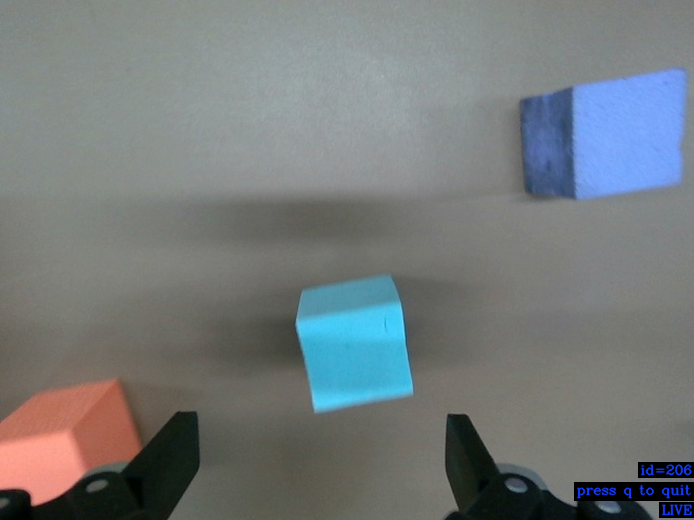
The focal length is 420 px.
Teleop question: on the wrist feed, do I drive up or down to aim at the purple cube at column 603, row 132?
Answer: up
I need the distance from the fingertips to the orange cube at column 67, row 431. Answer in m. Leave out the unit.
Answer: 0.182
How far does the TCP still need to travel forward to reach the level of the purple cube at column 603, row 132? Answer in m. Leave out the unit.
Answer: 0.065
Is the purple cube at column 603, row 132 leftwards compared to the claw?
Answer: no
